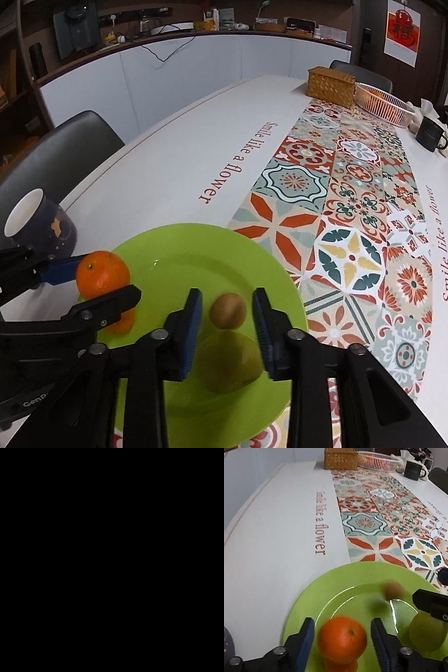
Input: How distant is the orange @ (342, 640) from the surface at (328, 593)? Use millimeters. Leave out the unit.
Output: 105
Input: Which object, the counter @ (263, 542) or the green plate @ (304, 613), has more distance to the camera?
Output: counter
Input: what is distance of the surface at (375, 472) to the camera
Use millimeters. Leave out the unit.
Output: 663
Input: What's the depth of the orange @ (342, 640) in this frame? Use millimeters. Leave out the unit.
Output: 83
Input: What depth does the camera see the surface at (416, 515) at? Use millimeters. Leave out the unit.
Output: 374
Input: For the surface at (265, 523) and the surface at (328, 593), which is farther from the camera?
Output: surface at (265, 523)
